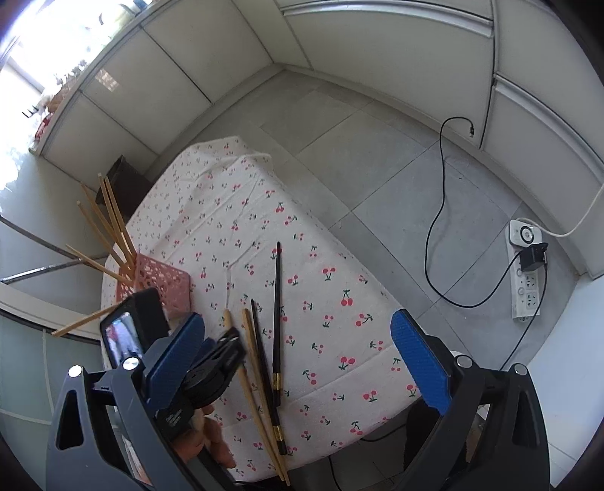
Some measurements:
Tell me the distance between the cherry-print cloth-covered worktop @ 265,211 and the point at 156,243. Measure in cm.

roughly 25.8 cm

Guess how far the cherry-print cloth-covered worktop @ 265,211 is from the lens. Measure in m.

roughly 0.325 m

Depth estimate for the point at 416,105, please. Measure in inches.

roughly 19.1 in

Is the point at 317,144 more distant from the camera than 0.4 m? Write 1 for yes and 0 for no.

1

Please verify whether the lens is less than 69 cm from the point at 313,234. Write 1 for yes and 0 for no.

1

